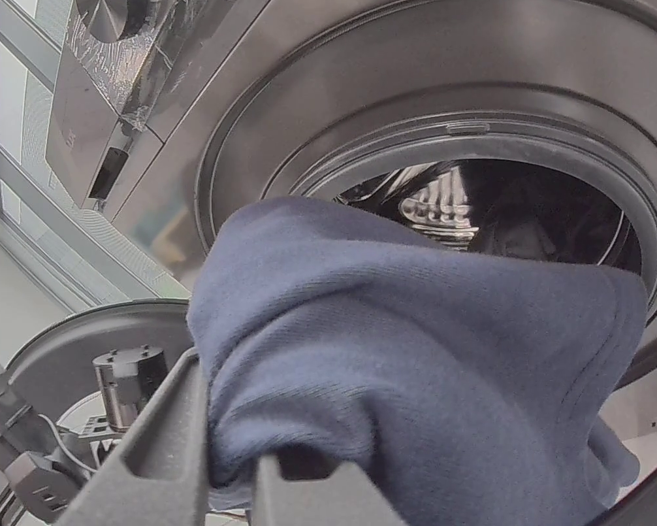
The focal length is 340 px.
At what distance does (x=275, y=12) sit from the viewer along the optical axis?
0.129 m

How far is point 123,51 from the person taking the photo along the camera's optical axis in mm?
153

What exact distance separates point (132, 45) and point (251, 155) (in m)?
0.108

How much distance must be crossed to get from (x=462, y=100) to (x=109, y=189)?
32.1cm

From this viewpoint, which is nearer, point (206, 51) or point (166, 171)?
point (206, 51)

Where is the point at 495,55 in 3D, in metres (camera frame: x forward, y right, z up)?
(0.137, 0.083, 0.087)

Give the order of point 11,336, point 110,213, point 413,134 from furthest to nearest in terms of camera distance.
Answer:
point 11,336
point 110,213
point 413,134

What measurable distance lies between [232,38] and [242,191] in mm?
125

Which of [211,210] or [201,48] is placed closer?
[201,48]

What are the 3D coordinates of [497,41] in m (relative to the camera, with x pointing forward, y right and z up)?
(0.130, 0.083, 0.091)

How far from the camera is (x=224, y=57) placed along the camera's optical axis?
0.152 m

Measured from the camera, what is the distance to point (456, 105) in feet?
0.531

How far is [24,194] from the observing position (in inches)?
73.88

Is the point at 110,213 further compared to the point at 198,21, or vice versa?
the point at 110,213

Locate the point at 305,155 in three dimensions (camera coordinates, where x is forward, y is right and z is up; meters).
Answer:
(0.212, -0.013, 0.068)

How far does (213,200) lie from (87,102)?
0.443 feet

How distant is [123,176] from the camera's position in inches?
10.40

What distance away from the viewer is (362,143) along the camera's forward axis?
0.192 meters

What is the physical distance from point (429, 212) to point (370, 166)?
419 mm

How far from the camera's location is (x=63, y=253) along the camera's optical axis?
107.23 inches

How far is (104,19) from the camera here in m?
0.128

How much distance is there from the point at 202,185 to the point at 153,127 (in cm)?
6.2

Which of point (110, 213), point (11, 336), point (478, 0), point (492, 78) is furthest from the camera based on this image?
point (11, 336)
